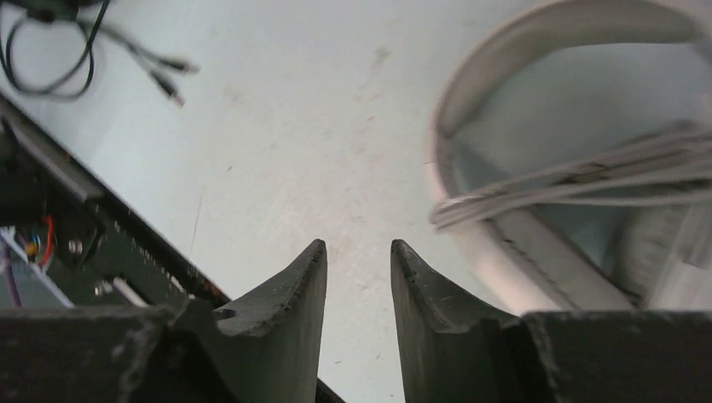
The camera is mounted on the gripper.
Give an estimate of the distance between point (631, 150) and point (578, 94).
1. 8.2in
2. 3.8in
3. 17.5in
2.
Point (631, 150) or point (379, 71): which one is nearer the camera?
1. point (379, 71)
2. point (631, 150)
2.
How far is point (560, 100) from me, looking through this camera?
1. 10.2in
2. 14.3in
1.
